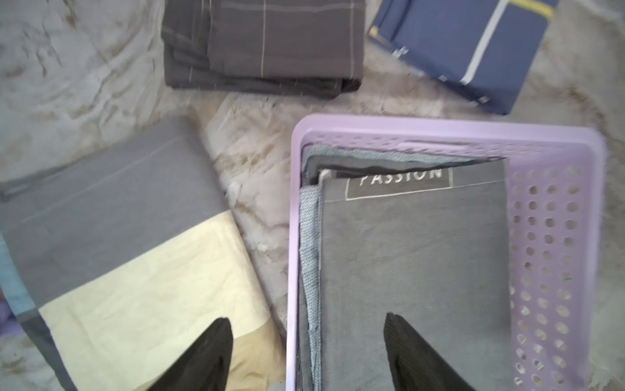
What is the depth value of pixel (x=100, y=310)? Use inches.
Answer: 9.1
For this image, is pixel (x=316, y=284) less than 20 in away from the camera? Write 1 for yes and 0 for no.
Answer: 1
So how far away from us is pixel (x=354, y=171) in this picture? Use inches.
Answer: 8.4
Along the viewing direction, how far away is pixel (x=236, y=278)? Use inches.
Answer: 8.8
